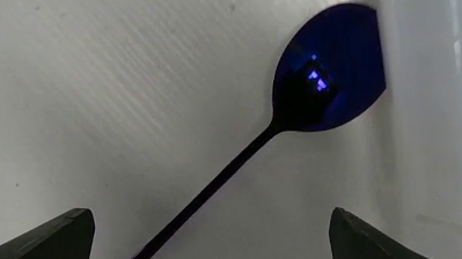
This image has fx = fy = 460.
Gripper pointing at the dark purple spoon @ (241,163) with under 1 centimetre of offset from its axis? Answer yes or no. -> No
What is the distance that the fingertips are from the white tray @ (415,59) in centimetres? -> 8.3 centimetres
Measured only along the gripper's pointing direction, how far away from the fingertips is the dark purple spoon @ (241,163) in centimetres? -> 4.5 centimetres
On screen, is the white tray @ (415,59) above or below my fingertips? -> Above
